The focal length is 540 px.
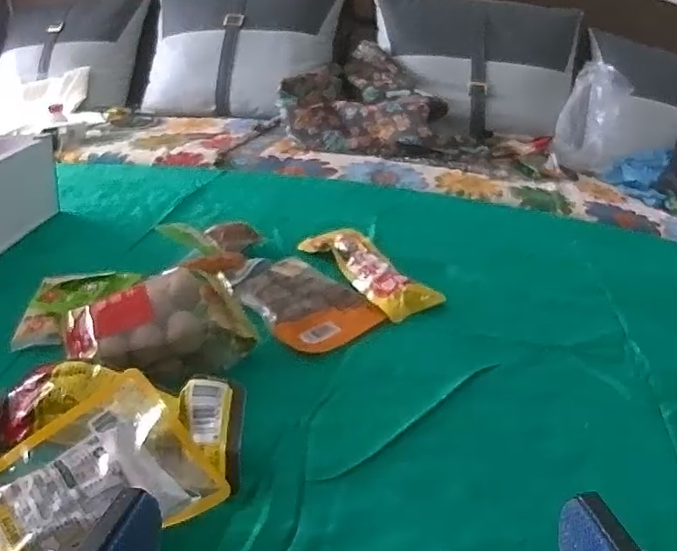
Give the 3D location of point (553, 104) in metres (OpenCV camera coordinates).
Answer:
(0.562, -0.468, 1.299)

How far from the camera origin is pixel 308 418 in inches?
12.25

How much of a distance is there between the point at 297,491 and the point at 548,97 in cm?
132.5

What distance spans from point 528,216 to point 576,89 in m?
0.817

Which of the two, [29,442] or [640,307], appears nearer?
[29,442]

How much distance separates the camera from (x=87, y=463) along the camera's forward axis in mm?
234

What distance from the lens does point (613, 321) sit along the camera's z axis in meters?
0.442

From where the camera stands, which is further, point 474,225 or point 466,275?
point 474,225

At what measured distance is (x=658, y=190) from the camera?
3.738 feet

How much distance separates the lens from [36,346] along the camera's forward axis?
0.351 m

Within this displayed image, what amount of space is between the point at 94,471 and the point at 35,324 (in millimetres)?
176

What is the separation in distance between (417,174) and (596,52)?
0.743 metres

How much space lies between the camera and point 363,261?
46.5 cm

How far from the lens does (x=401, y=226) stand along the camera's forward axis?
597mm

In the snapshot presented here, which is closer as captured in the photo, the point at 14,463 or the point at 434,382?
the point at 14,463

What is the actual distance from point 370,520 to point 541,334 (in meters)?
0.237

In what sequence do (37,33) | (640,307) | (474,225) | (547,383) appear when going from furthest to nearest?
1. (37,33)
2. (474,225)
3. (640,307)
4. (547,383)

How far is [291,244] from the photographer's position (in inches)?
20.92

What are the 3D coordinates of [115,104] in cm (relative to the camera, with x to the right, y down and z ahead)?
(-66.3, -52.7, 146.2)

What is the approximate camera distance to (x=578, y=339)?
16.10 inches

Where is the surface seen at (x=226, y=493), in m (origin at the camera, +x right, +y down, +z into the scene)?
(-0.057, 0.107, 0.248)

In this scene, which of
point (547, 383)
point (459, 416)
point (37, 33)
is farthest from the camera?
point (37, 33)

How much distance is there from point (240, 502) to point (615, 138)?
1.335 metres
